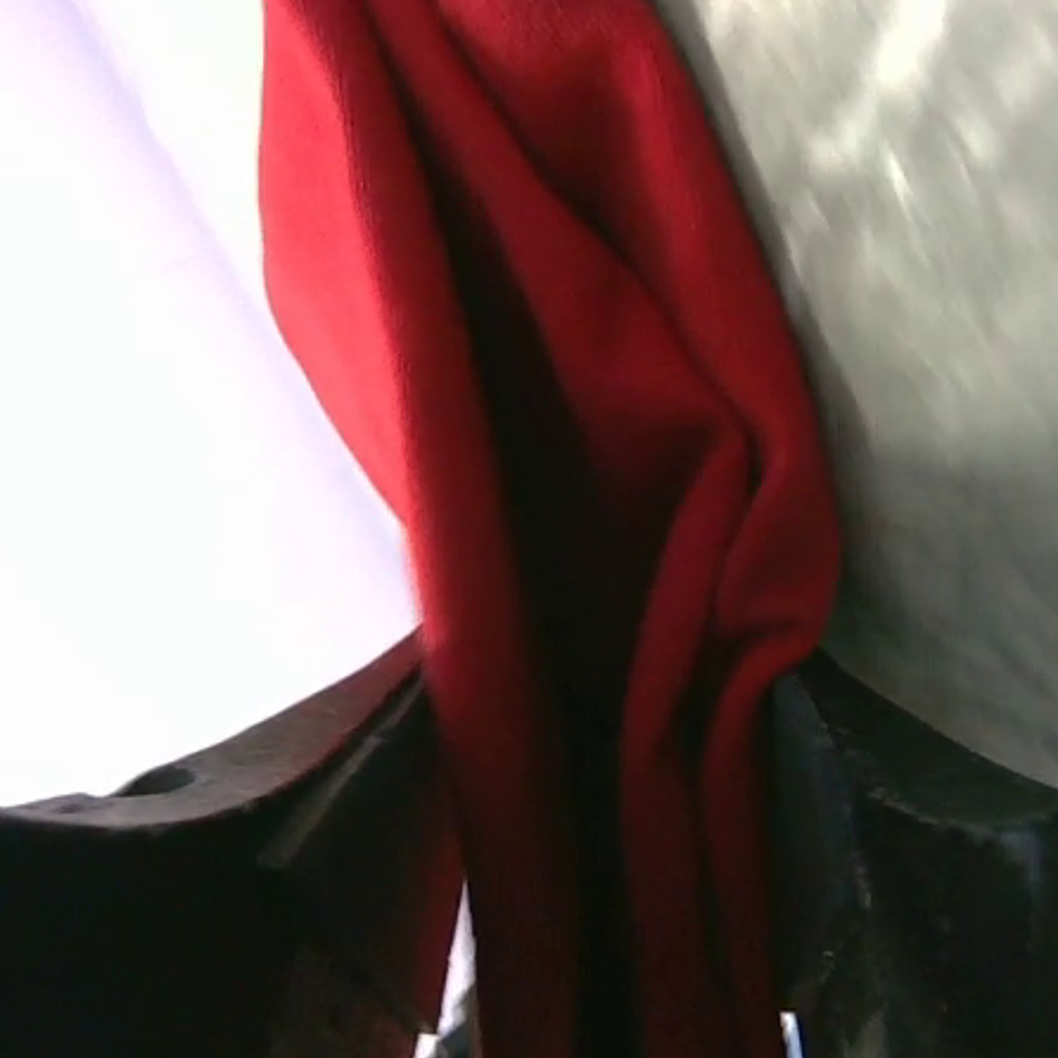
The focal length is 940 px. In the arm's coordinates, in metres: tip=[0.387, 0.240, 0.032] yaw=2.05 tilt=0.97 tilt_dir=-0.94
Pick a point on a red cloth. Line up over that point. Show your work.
Red cloth: at (525, 302)
Spot straight below the gripper: (714, 553)
Error right in the picture ≈ -0.009 m
Error up in the picture ≈ 0.062 m
Picture right, in the arm's axes = (cos(yaw), sin(yaw)) = (cos(2.05), sin(2.05)) = (-0.461, 0.887)
Picture up, in the arm's axes = (-sin(yaw), cos(yaw)) = (-0.887, -0.461)
Move = error right × picture right + error up × picture up = -0.009 × (-0.461, 0.887) + 0.062 × (-0.887, -0.461) = (-0.051, -0.037) m
Goal = tip + move = (0.387, 0.240) + (-0.051, -0.037) = (0.336, 0.203) m
Length of the move = √((-0.051)² + (-0.037)²) = 0.063 m
Lined up already (within 0.02 m)? 0.063 ≥ 0.02, so no
